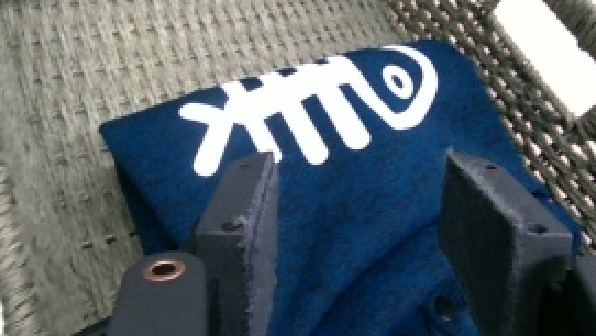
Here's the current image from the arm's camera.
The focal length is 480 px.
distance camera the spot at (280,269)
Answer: 18.8 cm
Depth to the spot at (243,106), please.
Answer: 22.3 cm
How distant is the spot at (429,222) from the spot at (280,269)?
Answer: 6.9 cm
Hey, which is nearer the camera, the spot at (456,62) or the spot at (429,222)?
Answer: The spot at (429,222)
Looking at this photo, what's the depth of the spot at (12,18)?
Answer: 27.5 cm
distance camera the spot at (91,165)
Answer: 24.2 cm
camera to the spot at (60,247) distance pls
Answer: 19.1 cm
